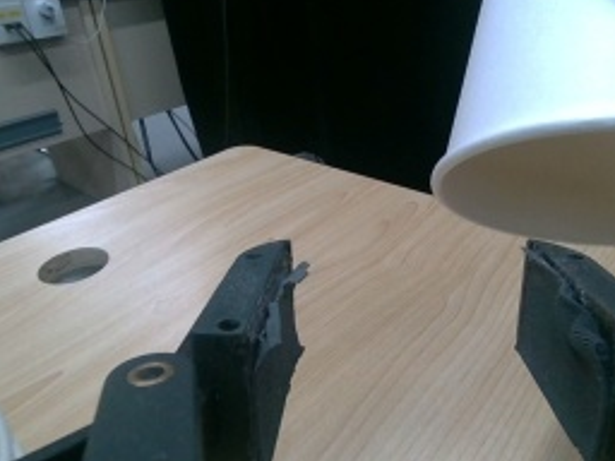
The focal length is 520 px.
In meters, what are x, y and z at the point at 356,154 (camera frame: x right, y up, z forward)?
(0.134, 0.201, 1.397)

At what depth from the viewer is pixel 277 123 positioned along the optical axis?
1477 mm

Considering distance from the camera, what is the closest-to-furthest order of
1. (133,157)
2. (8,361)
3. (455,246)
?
(8,361) < (455,246) < (133,157)

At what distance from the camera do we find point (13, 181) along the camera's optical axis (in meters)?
2.025

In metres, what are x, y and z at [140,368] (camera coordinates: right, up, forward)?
(-0.022, -0.019, 0.071)

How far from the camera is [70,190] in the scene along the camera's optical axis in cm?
191.3

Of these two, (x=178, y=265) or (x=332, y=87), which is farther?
(x=332, y=87)

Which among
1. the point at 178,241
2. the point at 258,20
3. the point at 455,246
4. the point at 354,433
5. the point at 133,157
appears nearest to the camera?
the point at 354,433

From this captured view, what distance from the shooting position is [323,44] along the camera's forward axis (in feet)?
4.295

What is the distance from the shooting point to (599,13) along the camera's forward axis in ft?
0.325

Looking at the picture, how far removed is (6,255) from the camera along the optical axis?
16.87 inches

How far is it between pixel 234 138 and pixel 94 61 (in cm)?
41.2

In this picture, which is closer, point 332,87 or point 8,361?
point 8,361

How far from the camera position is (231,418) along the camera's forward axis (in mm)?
76

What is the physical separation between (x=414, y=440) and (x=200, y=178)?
0.361 metres

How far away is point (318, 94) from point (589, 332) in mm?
1380

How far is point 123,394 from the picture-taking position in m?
0.066

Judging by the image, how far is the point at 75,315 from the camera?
0.353 metres

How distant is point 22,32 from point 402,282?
4.314ft

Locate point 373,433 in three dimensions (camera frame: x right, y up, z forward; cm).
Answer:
(3.2, -9.9, 24.9)

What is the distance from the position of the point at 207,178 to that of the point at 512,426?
377mm

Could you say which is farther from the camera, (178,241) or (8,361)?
(178,241)

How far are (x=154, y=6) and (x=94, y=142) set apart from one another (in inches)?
16.67
